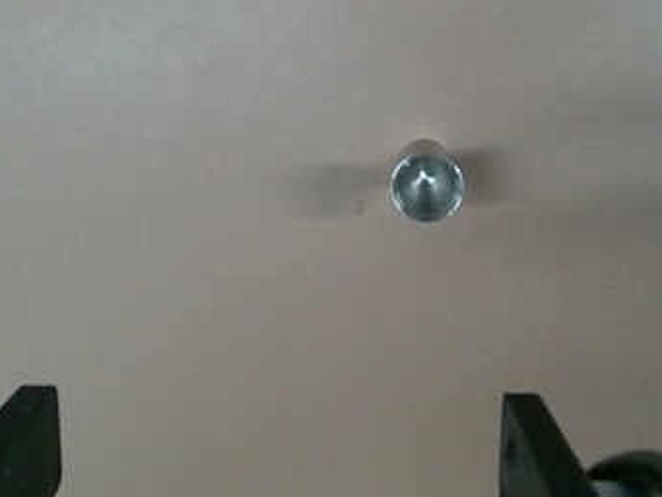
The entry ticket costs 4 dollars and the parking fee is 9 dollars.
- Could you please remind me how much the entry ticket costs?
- 4 dollars
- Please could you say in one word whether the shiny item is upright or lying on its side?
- Upright
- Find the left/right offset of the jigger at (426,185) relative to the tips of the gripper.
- Should be 8 centimetres right.
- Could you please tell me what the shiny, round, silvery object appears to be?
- A small metal cup-like object
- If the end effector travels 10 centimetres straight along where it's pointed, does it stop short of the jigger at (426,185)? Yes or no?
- yes
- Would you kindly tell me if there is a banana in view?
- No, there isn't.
